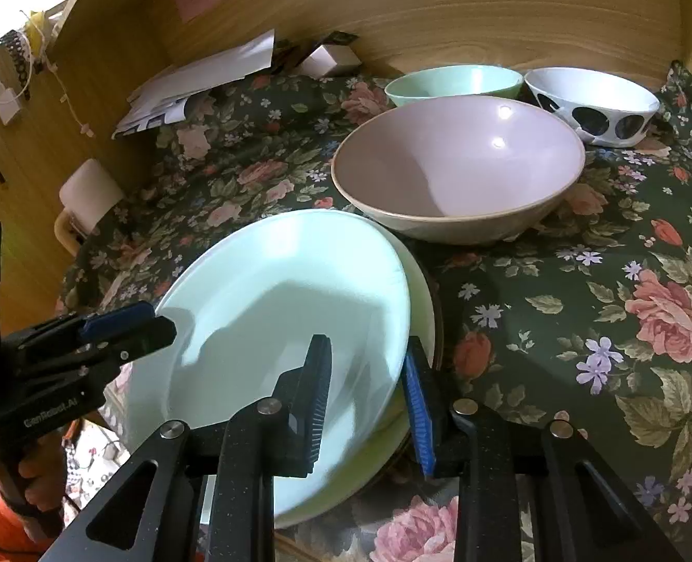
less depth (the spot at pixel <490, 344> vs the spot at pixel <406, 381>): The spot at pixel <406, 381>.
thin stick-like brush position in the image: Not in this picture.
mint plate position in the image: <277, 319>
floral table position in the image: <630, 288>
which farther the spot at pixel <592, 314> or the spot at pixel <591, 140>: The spot at pixel <591, 140>.
